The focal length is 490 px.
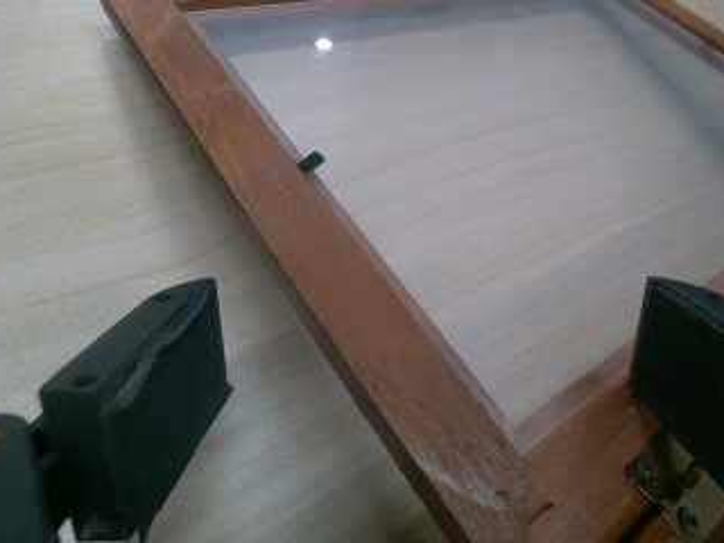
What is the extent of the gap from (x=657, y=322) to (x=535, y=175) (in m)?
0.117

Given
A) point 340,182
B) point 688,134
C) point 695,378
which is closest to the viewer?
point 695,378

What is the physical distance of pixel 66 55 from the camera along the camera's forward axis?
0.507ft

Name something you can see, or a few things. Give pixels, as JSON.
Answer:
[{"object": "clear window", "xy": [530, 170]}]

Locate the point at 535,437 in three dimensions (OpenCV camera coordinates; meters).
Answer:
(0.028, 0.027, 0.079)

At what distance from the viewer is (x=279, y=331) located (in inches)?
5.17

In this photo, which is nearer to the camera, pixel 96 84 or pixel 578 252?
pixel 96 84

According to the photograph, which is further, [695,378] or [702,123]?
[702,123]

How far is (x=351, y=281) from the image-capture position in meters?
0.088

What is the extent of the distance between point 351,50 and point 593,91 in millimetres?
121

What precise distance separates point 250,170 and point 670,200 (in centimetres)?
19.1

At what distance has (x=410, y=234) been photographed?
0.159m

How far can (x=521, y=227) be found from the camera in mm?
175

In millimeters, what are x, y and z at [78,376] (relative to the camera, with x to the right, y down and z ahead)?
(-37, 14, 64)

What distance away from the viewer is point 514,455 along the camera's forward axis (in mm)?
75

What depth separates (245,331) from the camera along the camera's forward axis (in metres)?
0.129

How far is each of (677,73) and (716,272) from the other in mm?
136

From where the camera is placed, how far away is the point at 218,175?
0.331ft
